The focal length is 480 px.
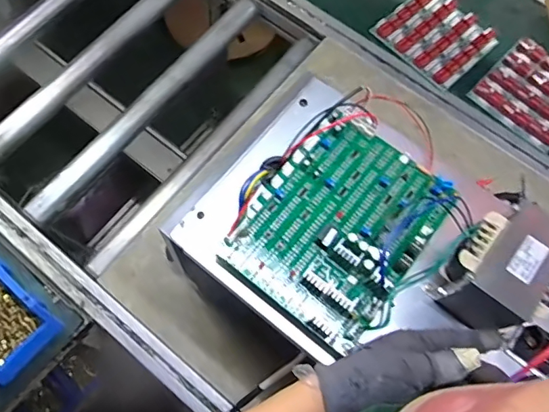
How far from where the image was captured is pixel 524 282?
0.417 metres

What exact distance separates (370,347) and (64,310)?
1.493ft

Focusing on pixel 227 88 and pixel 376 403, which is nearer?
pixel 376 403

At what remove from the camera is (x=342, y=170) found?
1.672 feet

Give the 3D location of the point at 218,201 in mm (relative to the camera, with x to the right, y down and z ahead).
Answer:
(-60, -5, 509)

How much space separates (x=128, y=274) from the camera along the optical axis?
0.719 m

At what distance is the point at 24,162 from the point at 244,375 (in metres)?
1.049

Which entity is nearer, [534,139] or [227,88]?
[534,139]

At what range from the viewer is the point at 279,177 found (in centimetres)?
49.6

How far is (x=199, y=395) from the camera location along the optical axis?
66.8 centimetres

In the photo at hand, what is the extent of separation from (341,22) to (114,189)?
0.724 m

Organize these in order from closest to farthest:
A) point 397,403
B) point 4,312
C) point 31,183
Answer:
point 397,403 < point 4,312 < point 31,183

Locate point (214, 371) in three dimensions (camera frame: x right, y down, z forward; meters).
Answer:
(-0.088, 0.239, 0.683)

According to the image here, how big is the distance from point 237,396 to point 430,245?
13.94 inches

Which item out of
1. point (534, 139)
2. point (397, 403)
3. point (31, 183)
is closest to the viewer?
point (397, 403)

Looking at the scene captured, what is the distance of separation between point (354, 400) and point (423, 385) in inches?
2.20

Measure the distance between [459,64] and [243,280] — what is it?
0.634m

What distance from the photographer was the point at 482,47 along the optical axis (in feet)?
2.943

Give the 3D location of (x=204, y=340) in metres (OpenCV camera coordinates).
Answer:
(-0.104, 0.199, 0.700)

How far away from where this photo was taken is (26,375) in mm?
628

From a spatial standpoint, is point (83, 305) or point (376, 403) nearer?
point (376, 403)

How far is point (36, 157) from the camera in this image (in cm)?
139.0

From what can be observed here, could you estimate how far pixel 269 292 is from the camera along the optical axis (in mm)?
467
